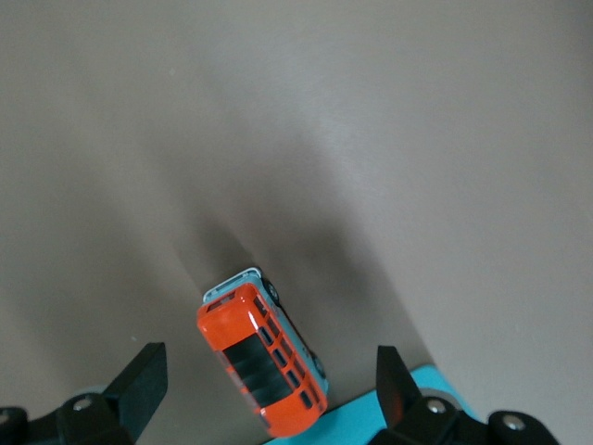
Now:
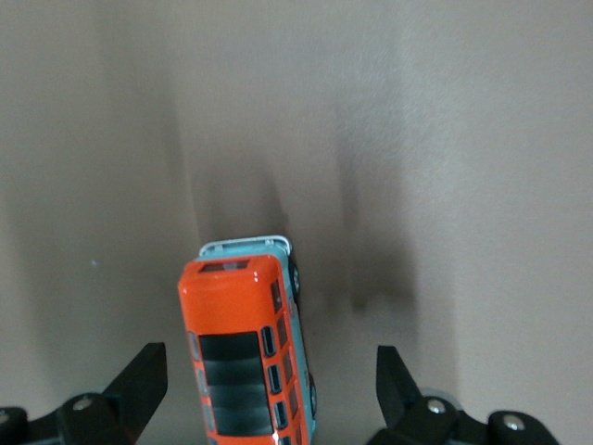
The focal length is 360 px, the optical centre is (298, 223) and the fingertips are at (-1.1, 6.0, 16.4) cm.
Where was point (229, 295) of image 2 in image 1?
[230, 318]
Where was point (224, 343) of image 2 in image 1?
[239, 348]
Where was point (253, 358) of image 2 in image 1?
[260, 349]
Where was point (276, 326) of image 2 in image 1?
[267, 325]
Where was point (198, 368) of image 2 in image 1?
[230, 371]
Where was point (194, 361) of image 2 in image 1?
[225, 368]
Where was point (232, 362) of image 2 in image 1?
[249, 358]
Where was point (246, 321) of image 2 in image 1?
[247, 329]
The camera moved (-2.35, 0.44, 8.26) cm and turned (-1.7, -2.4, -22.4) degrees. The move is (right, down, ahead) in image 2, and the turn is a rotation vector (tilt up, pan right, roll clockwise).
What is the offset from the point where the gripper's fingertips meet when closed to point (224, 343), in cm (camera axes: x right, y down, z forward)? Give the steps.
Same point in image 1: (239, 348)
Lens distortion: small
Without the rotation = (239, 348) rotated by (1.7, 2.4, 22.4) degrees = (214, 307)
Shift in y = 307 - 343 = -36 px
Pixels from centre = 307 - 223 = 84 px
Depth = (focal length * move down - pixels from centre * move ahead) / shift = (360 * 0.44 - 84 * 8.26) / (-36) = (158.4 - 693.84) / (-36) = -535.44 / (-36) = 14.9 cm
Right of the camera = (x - centre x) * depth / focal length = (224 - 298) * 14.9 / 360 = -3.1 cm
Down from the camera = (y - centre y) * depth / focal length = (343 - 223) * 14.9 / 360 = 5.0 cm
From the fingertips = (right, down, depth) - fingertips = (-3.1, 5.0, 14.9) - (-1.1, 6.0, 16.4) = (-2.0, -1.0, -1.5) cm
Would the fingertips close on that exact spot? maybe
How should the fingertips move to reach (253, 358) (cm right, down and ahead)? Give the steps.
Same point in image 1: (260, 349)
Lens distortion: small
Without the rotation = (260, 349) rotated by (1.7, 2.4, 22.4) degrees = (233, 316)
Shift in y = 316 - 358 = -42 px
Pixels from centre = 316 - 223 = 93 px
Depth = (focal length * move down - pixels from centre * move ahead) / shift = (360 * 0.44 - 93 * 8.26) / (-42) = (158.4 - 768.18) / (-42) = -609.78 / (-42) = 14.5 cm
Right of the camera = (x - centre x) * depth / focal length = (253 - 298) * 14.5 / 360 = -1.8 cm
Down from the camera = (y - centre y) * depth / focal length = (358 - 223) * 14.5 / 360 = 5.4 cm
From the fingertips = (right, down, depth) - fingertips = (-1.8, 5.4, 14.5) - (-1.1, 6.0, 16.4) = (-0.7, -0.6, -1.9) cm
Would the fingertips close on that exact spot? yes
